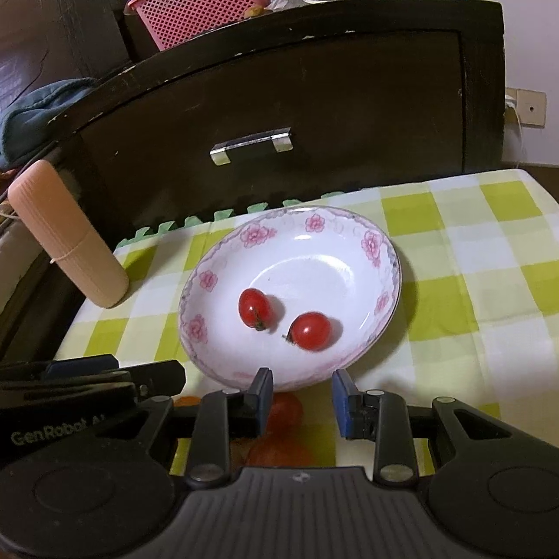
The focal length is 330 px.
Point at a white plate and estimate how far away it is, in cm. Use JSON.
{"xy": [323, 259], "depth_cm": 28.4}
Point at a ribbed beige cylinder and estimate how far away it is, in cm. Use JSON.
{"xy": [38, 195], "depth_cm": 21.4}
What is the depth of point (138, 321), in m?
0.31
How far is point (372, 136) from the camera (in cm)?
29.3
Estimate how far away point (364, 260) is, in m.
0.26
